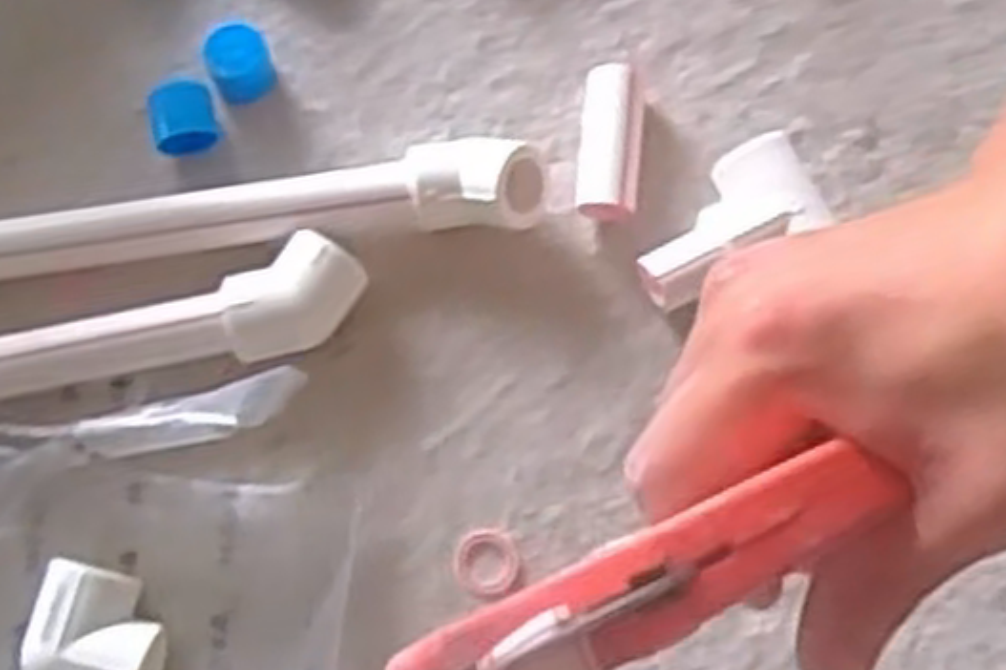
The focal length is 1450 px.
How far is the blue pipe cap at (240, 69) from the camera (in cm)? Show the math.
Opposite edges: (224, 23), (256, 103)
Physical size ≈ 3.1 cm
Size in the image = sqrt((256 - 224)^2 + (103 - 23)^2) = 86 px
Depth = focal length * physical size / size in the image = 1450 * 3.1 / 86 = 52.3 cm
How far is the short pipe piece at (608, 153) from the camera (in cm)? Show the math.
Opposite edges: (617, 62), (602, 223)
Physical size ≈ 5.7 cm
Size in the image = sqrt((617 - 602)^2 + (223 - 62)^2) = 162 px
Depth = focal length * physical size / size in the image = 1450 * 5.7 / 162 = 51.0 cm
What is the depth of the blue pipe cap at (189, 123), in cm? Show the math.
Opposite edges: (184, 77), (184, 159)
Physical size ≈ 2.9 cm
Size in the image = 159 - 77 = 82 px
Depth = focal length * physical size / size in the image = 1450 * 2.9 / 82 = 51.3 cm
